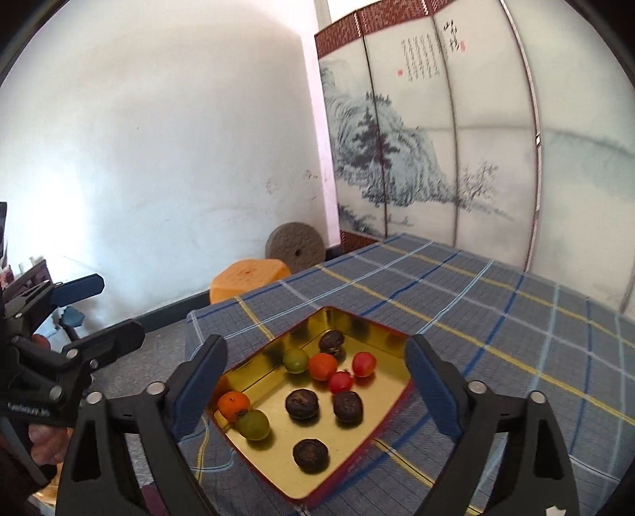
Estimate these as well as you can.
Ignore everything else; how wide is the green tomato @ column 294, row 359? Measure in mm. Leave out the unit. 34
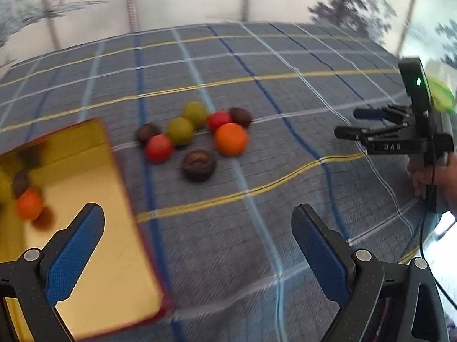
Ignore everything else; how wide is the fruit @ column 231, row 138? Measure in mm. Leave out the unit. 41
